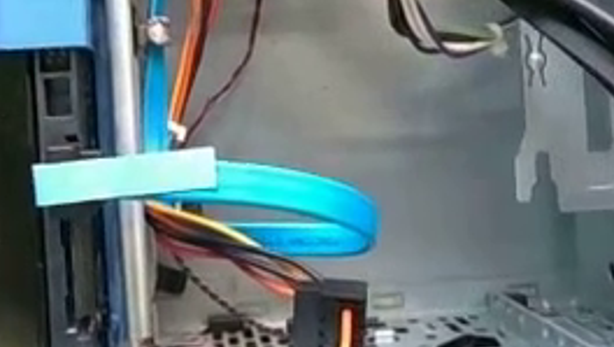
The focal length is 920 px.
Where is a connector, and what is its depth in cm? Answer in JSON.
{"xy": [319, 301], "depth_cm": 19.5}
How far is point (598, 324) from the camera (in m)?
0.306
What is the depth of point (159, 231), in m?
0.238
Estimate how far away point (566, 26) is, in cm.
24.2
